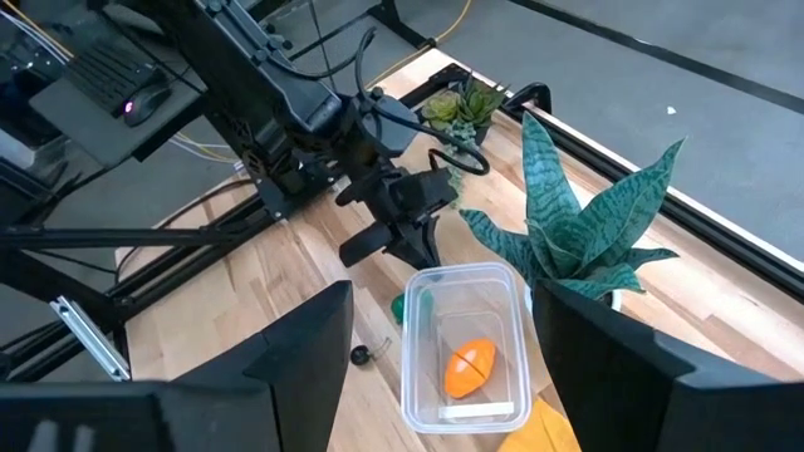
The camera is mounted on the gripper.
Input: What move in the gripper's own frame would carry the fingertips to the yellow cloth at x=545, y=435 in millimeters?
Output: 125 mm right, then 282 mm down, then 211 mm forward
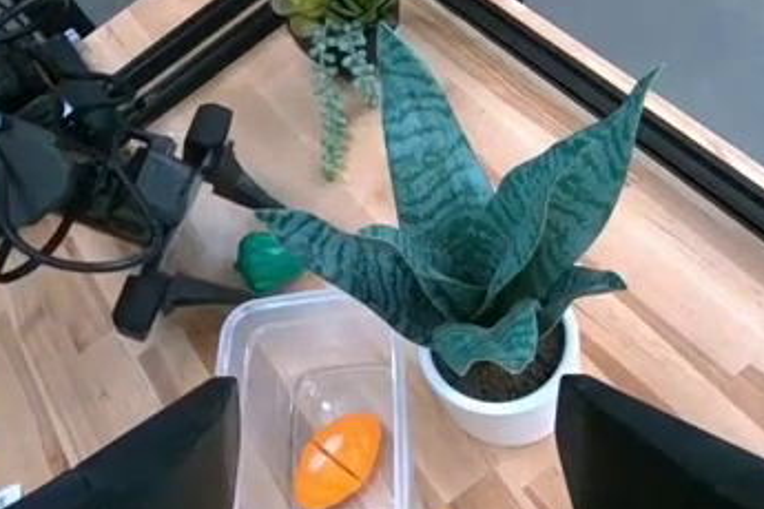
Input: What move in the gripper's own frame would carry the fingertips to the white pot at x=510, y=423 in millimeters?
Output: 90 mm right, then 172 mm down, then 274 mm forward
